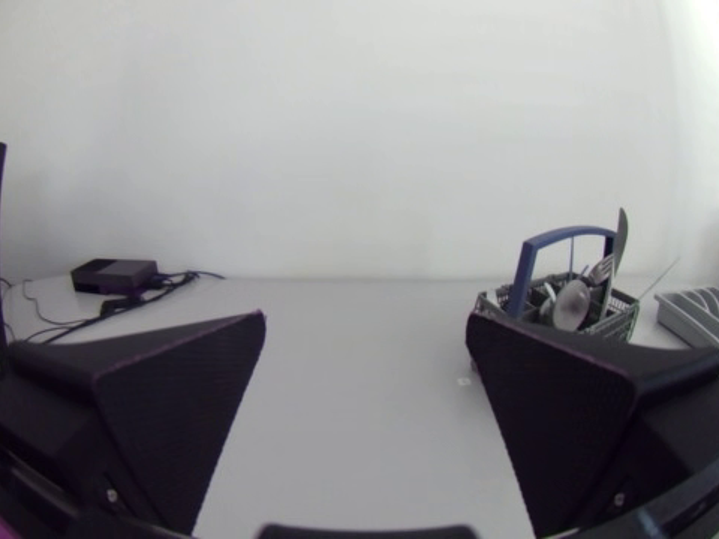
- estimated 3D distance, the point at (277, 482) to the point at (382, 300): 463 mm
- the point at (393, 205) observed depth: 752 mm
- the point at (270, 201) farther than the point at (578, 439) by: 701 mm
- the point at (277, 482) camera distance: 284 mm
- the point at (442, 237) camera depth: 772 mm
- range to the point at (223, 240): 785 mm
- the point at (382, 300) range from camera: 702 mm
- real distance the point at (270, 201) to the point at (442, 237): 408 mm
